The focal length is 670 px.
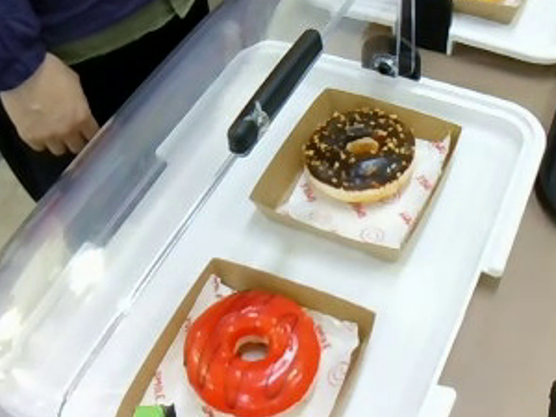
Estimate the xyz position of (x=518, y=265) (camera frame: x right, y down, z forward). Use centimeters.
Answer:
(18.6, 4.5, 49.9)

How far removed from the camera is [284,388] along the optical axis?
1.381ft

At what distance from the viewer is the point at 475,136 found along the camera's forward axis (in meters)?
0.576

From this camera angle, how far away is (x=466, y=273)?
1.619ft

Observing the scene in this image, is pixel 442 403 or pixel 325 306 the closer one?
pixel 442 403

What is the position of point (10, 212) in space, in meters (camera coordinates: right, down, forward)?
(-0.777, 0.011, 1.847)

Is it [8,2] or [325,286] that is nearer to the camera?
[325,286]

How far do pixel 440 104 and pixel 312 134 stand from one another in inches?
4.86

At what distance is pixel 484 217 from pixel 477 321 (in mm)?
93

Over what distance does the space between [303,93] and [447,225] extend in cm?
19.6

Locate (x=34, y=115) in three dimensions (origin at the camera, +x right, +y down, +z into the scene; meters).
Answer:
(-0.251, -0.095, 0.656)

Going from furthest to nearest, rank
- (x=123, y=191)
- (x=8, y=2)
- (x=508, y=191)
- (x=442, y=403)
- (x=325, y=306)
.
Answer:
(x=8, y=2)
(x=508, y=191)
(x=325, y=306)
(x=442, y=403)
(x=123, y=191)

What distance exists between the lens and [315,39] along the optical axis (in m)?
0.375

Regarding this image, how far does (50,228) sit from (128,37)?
49.0cm

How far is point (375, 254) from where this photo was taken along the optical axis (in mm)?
500

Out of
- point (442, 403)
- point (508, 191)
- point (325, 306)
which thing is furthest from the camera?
point (508, 191)

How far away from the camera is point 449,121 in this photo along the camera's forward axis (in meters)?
0.560

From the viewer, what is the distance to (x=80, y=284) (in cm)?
31.5

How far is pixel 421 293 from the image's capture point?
0.488 m

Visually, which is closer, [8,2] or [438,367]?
[438,367]

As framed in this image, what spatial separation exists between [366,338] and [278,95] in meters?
0.192

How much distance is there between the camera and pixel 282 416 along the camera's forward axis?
0.438 metres

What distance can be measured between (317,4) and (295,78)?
19.3cm
